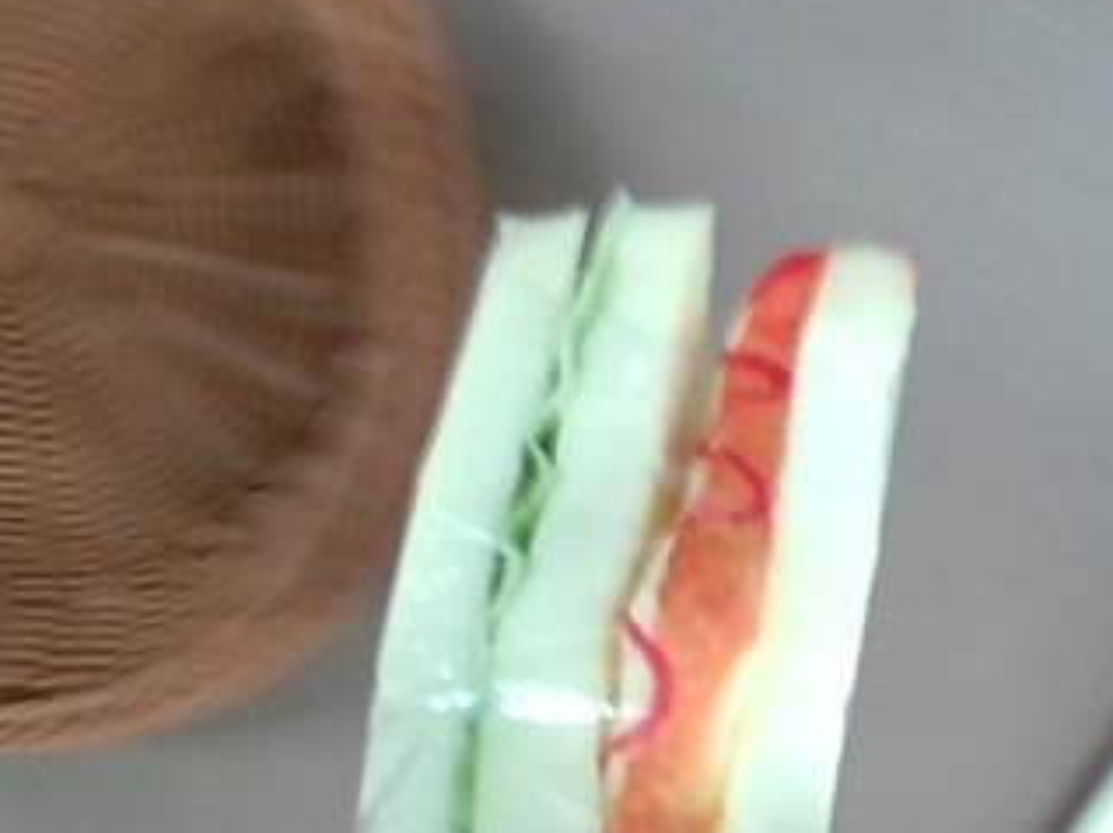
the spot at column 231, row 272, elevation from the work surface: 1.5 cm
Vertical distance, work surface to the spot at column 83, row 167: 1.6 cm
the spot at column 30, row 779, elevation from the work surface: 0.0 cm
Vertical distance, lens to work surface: 39.8 cm
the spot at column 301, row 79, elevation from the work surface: 1.7 cm
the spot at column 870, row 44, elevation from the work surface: 0.0 cm
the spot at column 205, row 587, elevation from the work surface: 3.5 cm
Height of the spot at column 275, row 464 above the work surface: 1.9 cm
